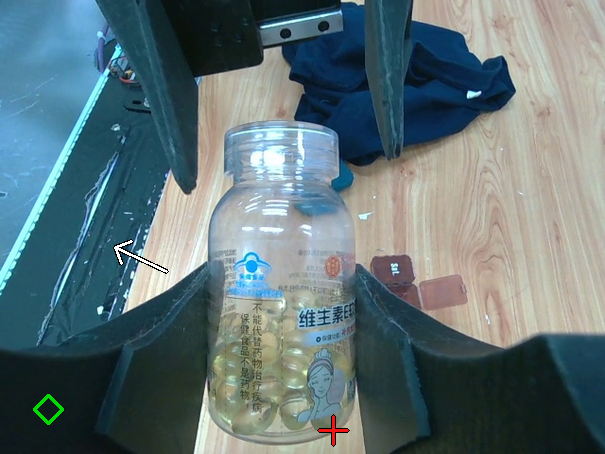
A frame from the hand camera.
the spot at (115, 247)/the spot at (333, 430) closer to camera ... the spot at (333, 430)
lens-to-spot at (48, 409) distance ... 2.1 inches
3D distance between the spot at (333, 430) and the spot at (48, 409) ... 3.1 inches
